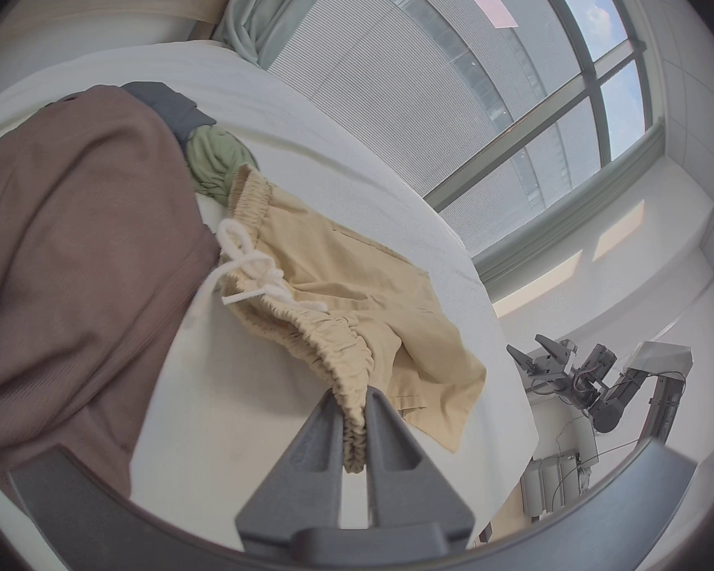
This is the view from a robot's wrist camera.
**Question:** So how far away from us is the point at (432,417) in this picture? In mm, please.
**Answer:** 288 mm

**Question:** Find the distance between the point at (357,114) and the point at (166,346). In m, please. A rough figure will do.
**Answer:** 1.35 m

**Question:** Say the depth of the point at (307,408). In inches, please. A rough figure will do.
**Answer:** 7 in

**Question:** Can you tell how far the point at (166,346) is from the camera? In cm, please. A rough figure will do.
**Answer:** 12 cm

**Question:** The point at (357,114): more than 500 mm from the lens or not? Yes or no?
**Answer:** yes

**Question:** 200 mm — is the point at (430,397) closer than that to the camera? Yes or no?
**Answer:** no

